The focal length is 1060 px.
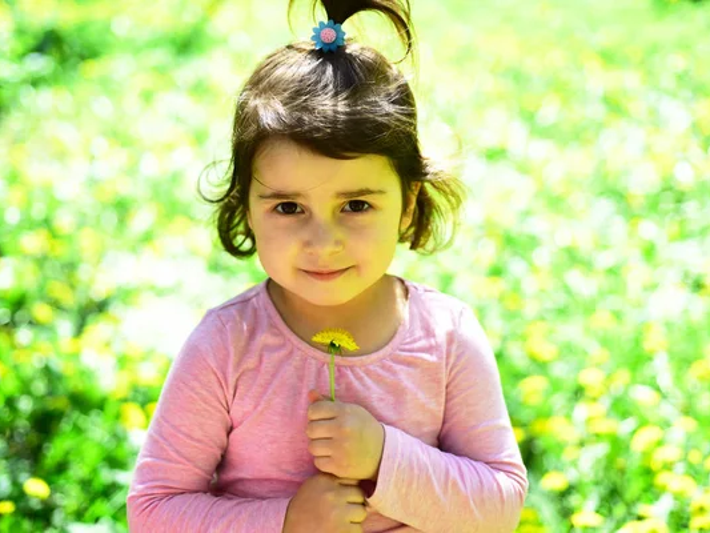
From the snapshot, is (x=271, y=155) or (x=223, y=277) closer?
(x=271, y=155)

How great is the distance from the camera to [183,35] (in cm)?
592

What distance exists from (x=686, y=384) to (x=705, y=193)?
1288mm

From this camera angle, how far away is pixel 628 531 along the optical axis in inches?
89.9

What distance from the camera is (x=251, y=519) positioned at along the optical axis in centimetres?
171

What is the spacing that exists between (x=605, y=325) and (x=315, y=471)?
1.53m

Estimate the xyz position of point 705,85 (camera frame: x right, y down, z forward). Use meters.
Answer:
(1.63, -0.84, 4.93)

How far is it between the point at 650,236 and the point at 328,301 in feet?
7.28

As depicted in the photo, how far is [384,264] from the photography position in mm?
1769

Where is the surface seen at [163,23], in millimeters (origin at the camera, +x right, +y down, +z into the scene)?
(-1097, -1391, 6048)

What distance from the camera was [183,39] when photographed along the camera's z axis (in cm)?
589

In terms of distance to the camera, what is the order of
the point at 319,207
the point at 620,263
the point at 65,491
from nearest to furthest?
1. the point at 319,207
2. the point at 65,491
3. the point at 620,263

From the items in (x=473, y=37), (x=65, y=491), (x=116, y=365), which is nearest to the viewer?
(x=65, y=491)

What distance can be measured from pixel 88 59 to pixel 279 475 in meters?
4.26

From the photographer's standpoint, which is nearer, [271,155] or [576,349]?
[271,155]

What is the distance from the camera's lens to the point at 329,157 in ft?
5.48

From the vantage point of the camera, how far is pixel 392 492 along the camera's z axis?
1708mm

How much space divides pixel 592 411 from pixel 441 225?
2.38 ft

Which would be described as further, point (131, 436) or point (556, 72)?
point (556, 72)

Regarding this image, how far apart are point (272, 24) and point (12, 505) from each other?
4.46 metres

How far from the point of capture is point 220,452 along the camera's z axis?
5.88ft

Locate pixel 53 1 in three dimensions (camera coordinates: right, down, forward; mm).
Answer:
(-1769, -1554, 6212)

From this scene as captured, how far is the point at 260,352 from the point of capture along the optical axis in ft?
5.88
